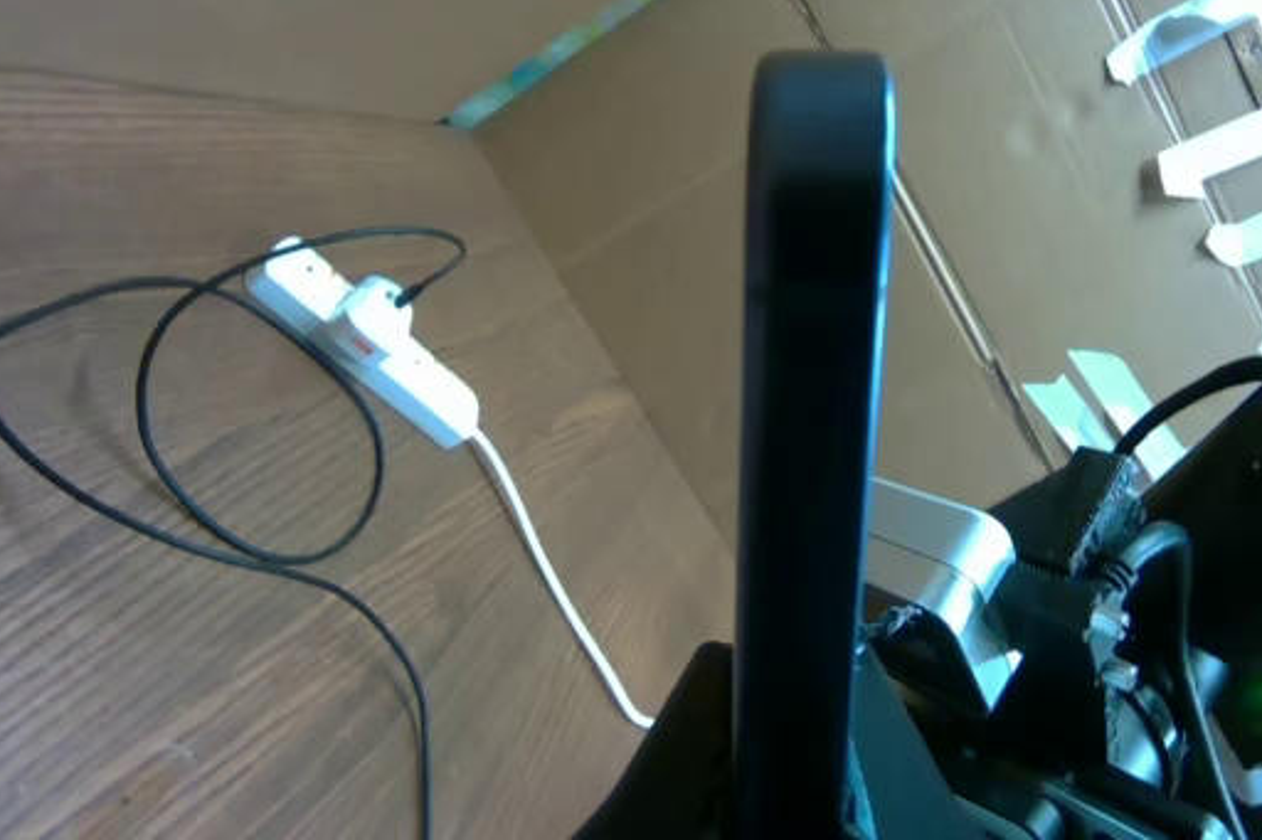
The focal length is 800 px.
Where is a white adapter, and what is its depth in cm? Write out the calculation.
Position in the image: (346, 314)
Edges: (279, 256), (477, 411)
Size in pixels = sqrt((477 - 279)^2 + (411 - 256)^2) = 251 px
Physical size: about 19.4 cm
Depth = focal length * physical size / size in pixels = 800 * 19.4 / 251 = 61.8 cm
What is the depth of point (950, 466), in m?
1.064
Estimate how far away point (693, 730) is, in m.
0.071
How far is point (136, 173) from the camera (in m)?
0.529
